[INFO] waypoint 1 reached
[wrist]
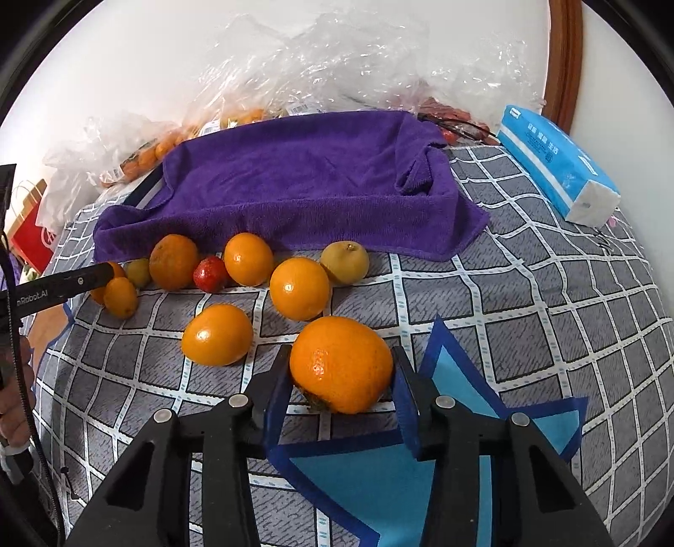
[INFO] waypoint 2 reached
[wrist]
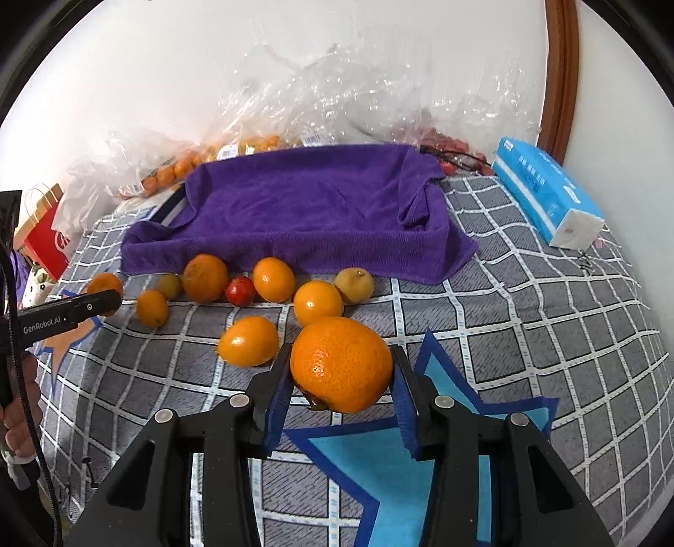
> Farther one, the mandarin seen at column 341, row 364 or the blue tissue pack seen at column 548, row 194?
blue tissue pack
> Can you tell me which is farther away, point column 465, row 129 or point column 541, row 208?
point column 465, row 129
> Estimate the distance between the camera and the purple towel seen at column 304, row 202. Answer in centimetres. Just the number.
28.2
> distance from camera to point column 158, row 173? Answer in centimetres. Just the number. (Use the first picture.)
25.5
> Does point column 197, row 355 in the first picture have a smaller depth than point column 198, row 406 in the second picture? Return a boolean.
True
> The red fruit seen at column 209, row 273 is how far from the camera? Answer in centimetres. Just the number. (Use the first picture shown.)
15.1
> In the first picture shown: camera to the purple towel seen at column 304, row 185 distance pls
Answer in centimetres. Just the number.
22.0
